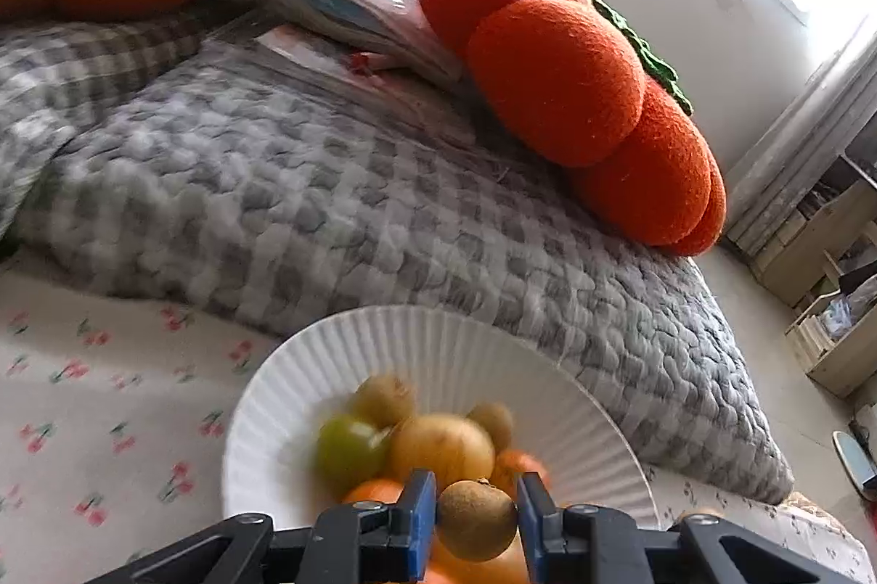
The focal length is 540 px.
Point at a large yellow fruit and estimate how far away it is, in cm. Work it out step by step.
Location: (444, 444)
Endpoints: (392, 439), (494, 465)
Apparent size = sqrt((494 - 392)^2 + (465 - 439)^2) = 105 px
Physical size: about 4.6 cm
Distance from the camera = focal length * physical size / apparent size = 540 * 4.6 / 105 = 23.7 cm
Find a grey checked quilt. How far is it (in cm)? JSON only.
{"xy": [165, 165], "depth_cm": 23.2}
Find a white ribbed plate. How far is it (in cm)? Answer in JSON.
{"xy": [460, 362], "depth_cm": 28.7}
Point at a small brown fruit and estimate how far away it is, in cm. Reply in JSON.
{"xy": [476, 522], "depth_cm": 13.9}
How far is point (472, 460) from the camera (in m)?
0.225
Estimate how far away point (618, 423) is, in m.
0.339
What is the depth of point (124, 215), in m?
0.222
